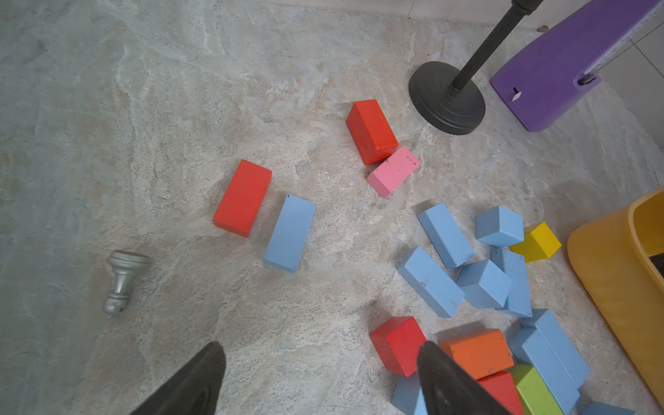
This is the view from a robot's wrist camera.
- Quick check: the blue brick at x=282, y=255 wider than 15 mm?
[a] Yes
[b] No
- a
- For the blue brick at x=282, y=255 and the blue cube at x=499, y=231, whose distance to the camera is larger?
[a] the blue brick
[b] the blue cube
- b
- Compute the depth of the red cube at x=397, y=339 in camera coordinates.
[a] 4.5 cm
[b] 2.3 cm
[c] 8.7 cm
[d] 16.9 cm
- d
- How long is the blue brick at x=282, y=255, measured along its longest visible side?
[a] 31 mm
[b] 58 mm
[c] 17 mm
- b
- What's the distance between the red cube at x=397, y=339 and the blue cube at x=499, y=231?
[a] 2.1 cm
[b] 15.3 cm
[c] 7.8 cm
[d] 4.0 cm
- b
